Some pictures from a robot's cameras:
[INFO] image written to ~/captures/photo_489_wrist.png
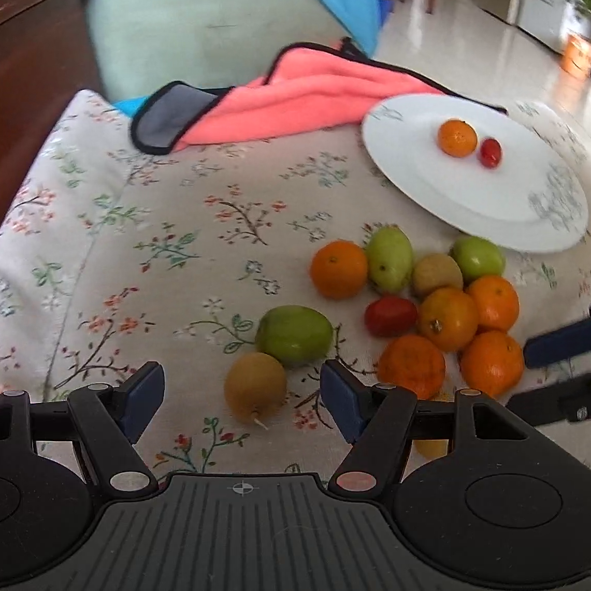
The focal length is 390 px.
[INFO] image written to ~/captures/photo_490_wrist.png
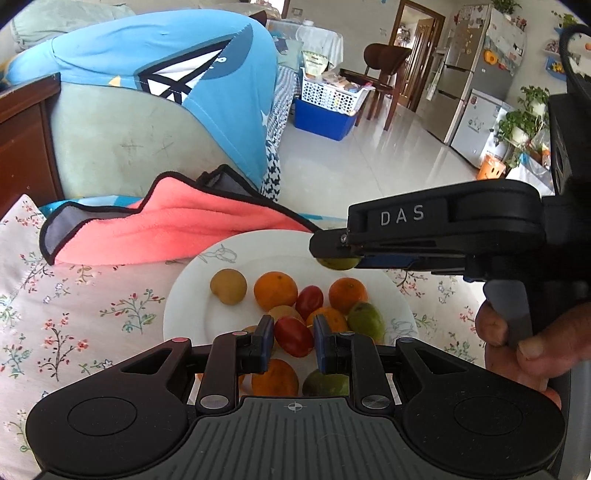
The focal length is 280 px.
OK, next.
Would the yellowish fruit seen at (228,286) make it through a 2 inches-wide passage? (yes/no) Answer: yes
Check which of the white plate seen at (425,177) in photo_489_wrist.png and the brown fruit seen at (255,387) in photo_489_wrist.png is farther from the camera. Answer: white plate
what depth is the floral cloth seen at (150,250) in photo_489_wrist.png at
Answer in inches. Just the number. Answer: 9.1
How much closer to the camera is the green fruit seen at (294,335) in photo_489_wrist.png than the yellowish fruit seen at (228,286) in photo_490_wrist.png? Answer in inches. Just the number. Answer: 1.6
